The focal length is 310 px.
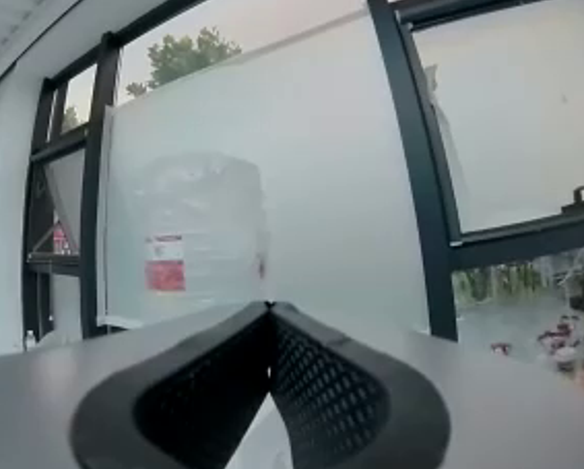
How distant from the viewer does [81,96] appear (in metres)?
1.86

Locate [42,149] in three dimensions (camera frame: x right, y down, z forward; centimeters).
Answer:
(-183.8, -52.8, 184.0)

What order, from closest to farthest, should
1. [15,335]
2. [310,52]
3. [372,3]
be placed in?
[372,3] → [310,52] → [15,335]

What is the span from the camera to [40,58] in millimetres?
1686

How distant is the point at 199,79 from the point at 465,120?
115.6cm

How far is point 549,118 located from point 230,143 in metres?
1.16

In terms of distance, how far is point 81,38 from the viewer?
155.0 cm

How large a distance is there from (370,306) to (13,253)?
2370mm

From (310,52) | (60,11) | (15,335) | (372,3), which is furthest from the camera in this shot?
(15,335)

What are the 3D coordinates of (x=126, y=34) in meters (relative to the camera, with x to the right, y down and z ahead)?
(-1.056, -1.217, 1.534)

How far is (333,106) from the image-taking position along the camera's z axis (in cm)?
104.4

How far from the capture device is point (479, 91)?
2.703 feet

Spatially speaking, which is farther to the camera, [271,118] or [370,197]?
[271,118]

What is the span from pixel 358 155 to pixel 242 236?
24.32 inches

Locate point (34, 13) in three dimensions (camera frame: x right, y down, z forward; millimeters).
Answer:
(-1863, -1457, 1424)

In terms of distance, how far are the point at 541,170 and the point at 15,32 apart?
330.3 cm

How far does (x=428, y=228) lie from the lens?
0.88m

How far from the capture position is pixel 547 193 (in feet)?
2.54

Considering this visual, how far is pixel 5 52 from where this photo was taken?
5.384 ft

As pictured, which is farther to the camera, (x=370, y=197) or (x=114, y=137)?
(x=114, y=137)

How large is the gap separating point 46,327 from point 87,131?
151.7 cm

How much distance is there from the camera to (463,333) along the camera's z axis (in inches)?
36.43

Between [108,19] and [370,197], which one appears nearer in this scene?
[370,197]
